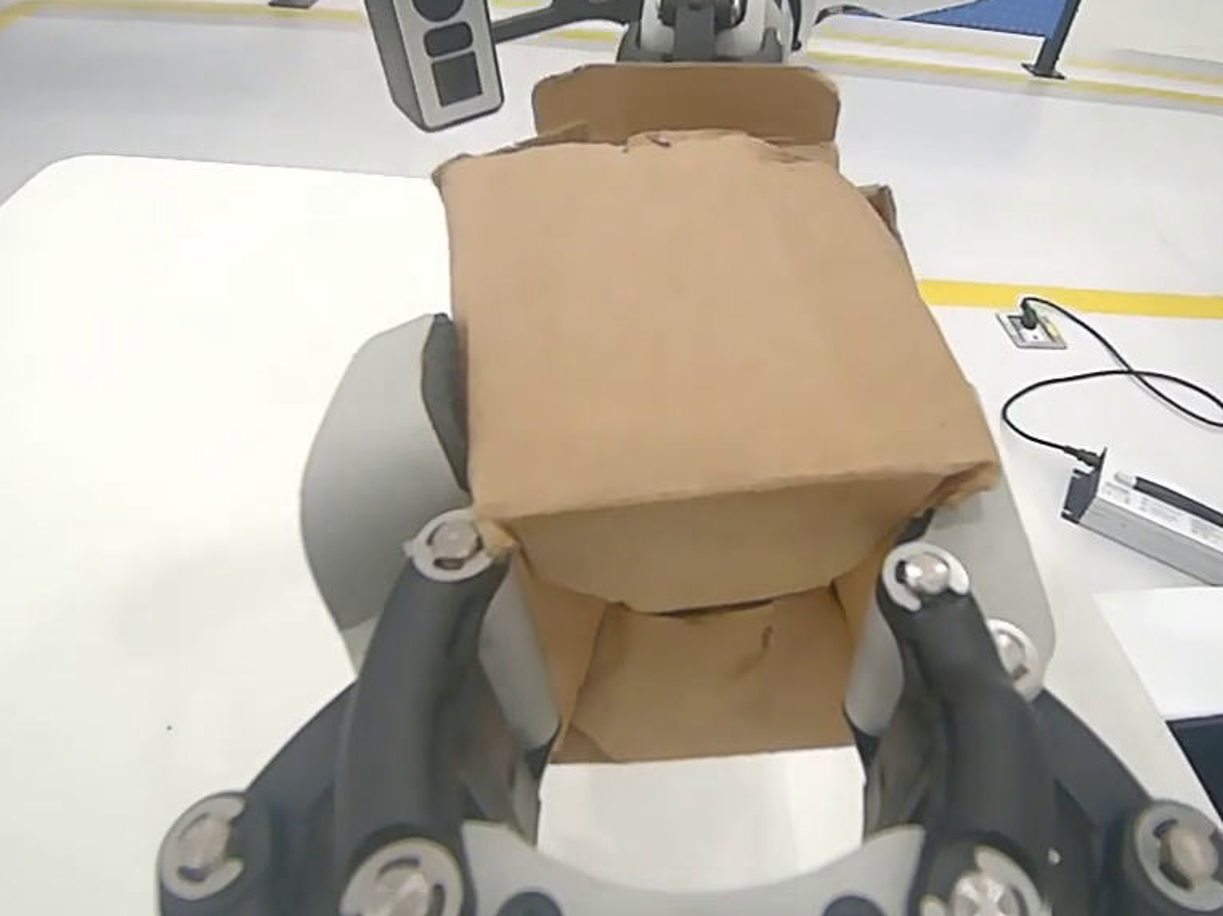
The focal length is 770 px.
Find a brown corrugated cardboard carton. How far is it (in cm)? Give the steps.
Position in the image: (718, 393)
Edge pixels: (469, 430), (964, 379)
Span in pixels = √((964 - 469)² + (430 - 379)²) = 498 px
True span ≈ 6.3 cm
Depth = focal length · true span / span in pixels = 770 · 6.3 / 498 = 9.7 cm
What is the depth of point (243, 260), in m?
0.455
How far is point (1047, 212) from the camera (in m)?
2.116
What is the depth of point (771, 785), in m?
0.266
